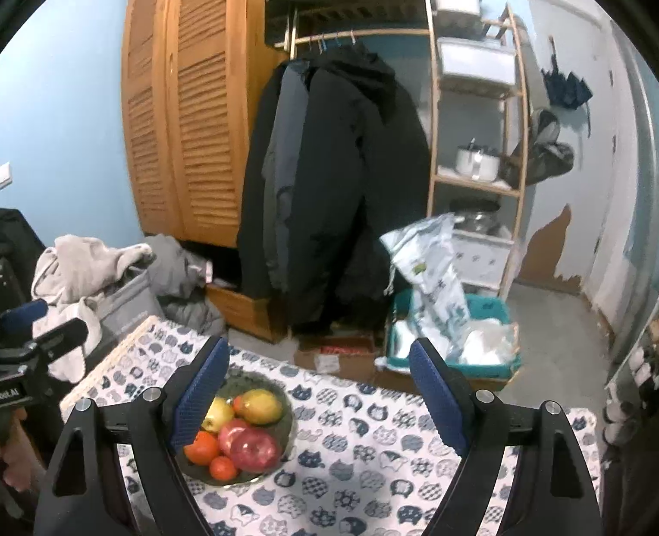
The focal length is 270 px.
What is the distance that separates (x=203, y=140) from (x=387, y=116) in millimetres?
593

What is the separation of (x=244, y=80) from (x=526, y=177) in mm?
911

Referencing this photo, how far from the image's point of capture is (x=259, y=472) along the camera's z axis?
0.914 feet

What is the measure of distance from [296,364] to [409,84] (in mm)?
1124

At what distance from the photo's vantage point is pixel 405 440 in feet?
1.243

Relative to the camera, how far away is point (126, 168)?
943 millimetres

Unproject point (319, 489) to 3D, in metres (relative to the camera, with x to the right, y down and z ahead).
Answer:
(-0.011, 0.331, 0.297)

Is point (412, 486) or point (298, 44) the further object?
point (298, 44)

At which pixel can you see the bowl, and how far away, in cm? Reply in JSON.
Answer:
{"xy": [287, 414], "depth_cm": 39.9}

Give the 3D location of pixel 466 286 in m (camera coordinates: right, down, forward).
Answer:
(0.444, 0.058, 0.778)

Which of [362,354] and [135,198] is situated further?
[135,198]

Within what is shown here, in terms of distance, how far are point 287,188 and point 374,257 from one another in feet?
0.922

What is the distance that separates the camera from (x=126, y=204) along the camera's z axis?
997 millimetres

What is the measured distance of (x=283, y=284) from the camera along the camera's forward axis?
747mm

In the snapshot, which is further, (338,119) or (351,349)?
(351,349)

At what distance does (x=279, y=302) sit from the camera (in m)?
1.024

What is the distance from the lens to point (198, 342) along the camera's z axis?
57.1 centimetres

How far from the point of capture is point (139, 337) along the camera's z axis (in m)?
0.564
